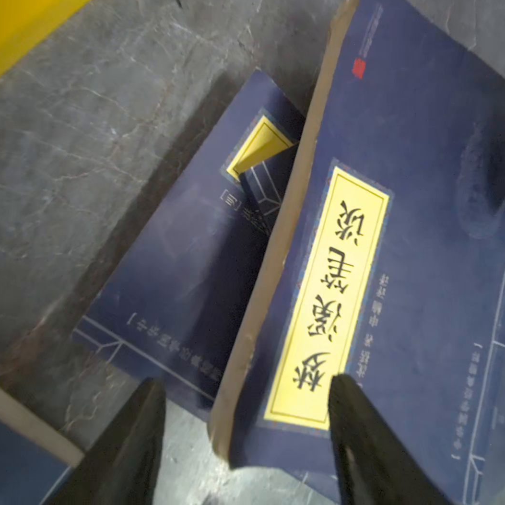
> What is the distance between the camera and the top navy book at (424, 139), in cm?
14.5 cm
> In which lateral direction, left or right, does the top navy book at (424, 139) sit relative to the gripper?
right
> For alignment with the top navy book at (424, 139), how much vertical motion in the tool frame does the gripper need, in cm?
5.0 cm up
